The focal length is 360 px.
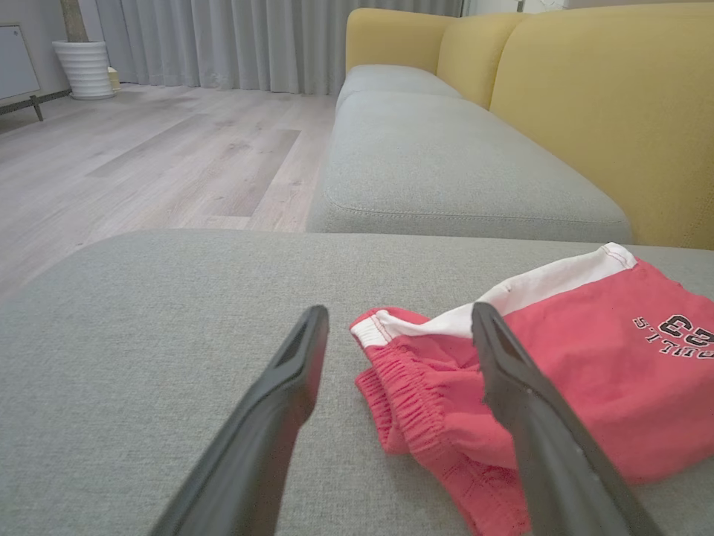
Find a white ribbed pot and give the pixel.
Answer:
[85,66]

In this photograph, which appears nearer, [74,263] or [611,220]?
[74,263]

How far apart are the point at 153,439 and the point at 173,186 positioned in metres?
1.461

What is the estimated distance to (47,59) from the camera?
2.651 m

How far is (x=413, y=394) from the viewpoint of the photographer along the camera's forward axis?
0.530 feet

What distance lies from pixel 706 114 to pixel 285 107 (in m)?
2.824

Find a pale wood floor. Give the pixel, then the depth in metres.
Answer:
[107,164], 1.659 metres

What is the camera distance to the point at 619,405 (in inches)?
6.19

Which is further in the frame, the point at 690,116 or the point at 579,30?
the point at 579,30

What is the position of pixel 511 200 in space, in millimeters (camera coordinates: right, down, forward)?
(253, -111, 576)

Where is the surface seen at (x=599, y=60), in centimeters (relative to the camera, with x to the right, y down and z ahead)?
(54.3, -47.0, 76.6)

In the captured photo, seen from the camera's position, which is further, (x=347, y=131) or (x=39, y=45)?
(x=39, y=45)

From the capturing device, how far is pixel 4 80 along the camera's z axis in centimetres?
195.5

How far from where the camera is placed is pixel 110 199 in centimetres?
135.5

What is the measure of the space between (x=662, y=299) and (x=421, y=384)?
24.6cm

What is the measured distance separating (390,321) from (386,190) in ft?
1.391

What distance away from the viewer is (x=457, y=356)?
188mm

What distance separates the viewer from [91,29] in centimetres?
309.7

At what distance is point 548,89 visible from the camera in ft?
3.198
